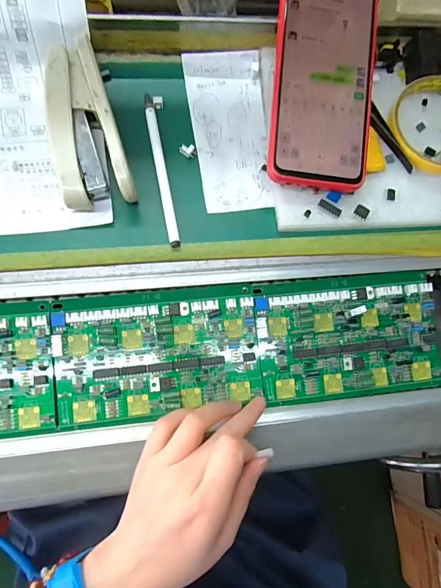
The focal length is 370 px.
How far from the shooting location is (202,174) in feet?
1.000

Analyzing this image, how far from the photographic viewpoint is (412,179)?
0.316m

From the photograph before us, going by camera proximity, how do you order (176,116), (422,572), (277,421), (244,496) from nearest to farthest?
(244,496) → (277,421) → (176,116) → (422,572)

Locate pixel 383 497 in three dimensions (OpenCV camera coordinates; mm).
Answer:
(473, 592, 1017)

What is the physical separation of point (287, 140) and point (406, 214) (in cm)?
11.4

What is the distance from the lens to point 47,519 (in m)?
0.369

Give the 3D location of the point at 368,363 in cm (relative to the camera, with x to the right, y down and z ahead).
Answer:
(12.3, 5.9, 30.1)

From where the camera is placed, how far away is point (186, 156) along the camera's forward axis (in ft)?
1.002

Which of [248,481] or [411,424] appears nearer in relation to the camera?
[248,481]

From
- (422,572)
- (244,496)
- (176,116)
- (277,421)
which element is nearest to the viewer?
(244,496)

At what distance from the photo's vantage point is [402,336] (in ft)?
1.009

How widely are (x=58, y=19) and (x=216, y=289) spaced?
22.5cm

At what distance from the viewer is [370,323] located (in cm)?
30.8

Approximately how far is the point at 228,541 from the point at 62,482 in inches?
4.79

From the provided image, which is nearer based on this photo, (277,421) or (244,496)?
(244,496)

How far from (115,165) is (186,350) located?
0.469ft

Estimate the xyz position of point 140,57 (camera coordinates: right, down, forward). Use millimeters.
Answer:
(-66, -193, 321)

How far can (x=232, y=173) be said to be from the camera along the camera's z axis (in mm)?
310

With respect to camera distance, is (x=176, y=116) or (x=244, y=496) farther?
(x=176, y=116)

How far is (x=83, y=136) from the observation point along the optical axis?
276 mm

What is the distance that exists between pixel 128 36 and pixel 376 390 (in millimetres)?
345

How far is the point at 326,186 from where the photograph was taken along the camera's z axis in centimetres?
29.6
